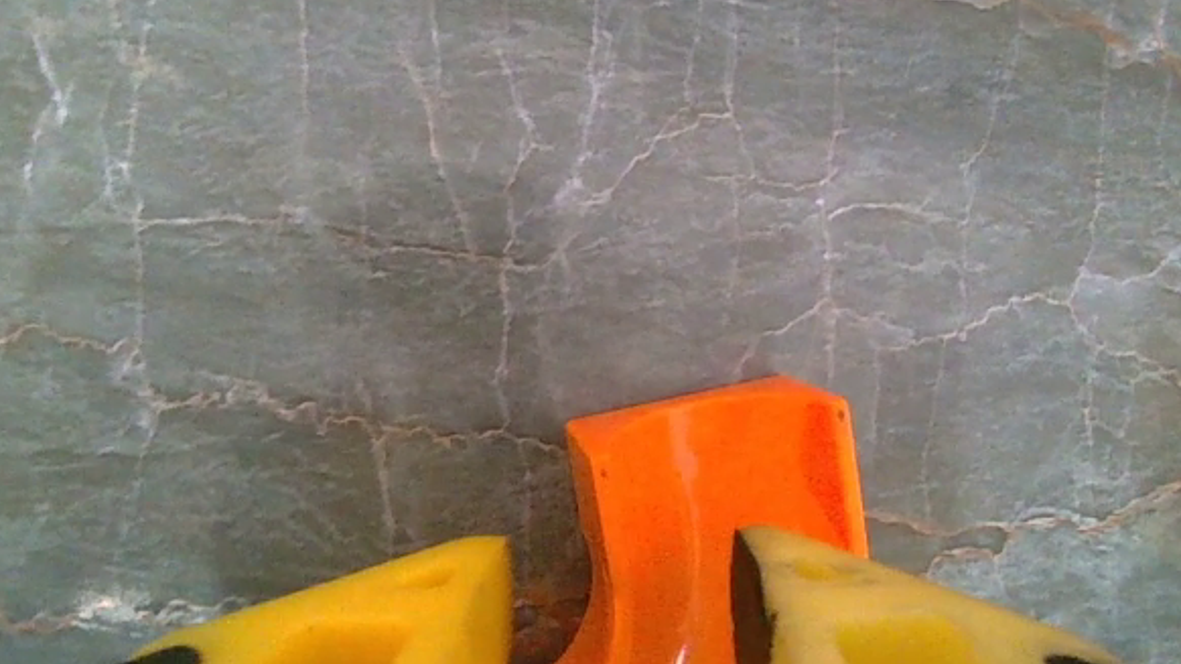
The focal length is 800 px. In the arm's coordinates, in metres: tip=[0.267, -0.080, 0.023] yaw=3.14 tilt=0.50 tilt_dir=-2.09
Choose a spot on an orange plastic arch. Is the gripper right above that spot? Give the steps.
Orange plastic arch: at (672, 476)
Going straight down, the gripper lands at: (617, 571)
Gap right in the image ≈ 0.007 m
Gap up in the image ≈ 0.011 m
Image right, in the arm's axes = (cos(yaw), sin(yaw)) = (cos(3.14), sin(3.14)) = (-1.000, 0.002)
Image up, in the arm's axes = (-sin(yaw), cos(yaw)) = (-0.002, -1.000)
Move = gap right * image right + gap up * image up = 0.007 * (-1.000, 0.002) + 0.011 * (-0.002, -1.000) = (-0.007, -0.011) m
New position = tip + move = (0.267, -0.080) + (-0.007, -0.011) = (0.260, -0.091) m
Distance to move = sqrt((-0.007)^2 + (-0.011)^2) = 0.013 m
Lined up (within 0.02 m)? 0.013 < 0.02, so yes
